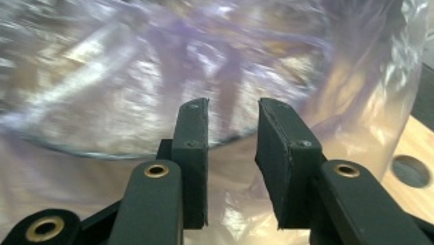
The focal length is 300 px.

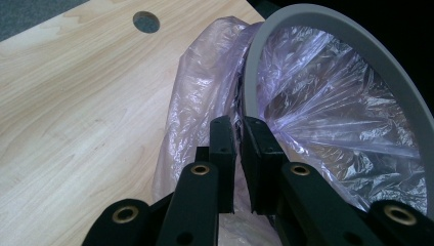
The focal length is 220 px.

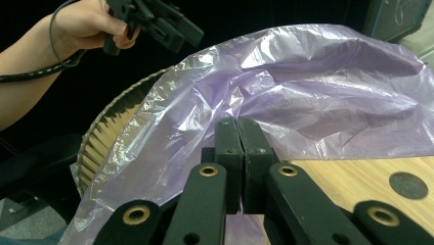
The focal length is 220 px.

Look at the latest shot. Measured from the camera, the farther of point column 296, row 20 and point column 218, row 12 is point column 296, row 20.
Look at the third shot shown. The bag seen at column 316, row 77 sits 151 mm from the camera.
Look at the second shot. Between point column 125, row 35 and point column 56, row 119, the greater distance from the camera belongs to point column 125, row 35.
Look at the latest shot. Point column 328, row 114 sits 128 mm from the camera.
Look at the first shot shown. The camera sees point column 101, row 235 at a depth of 65 mm.
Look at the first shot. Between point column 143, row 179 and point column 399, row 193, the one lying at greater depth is point column 399, row 193.
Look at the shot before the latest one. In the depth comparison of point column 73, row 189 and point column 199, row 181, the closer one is point column 199, row 181.
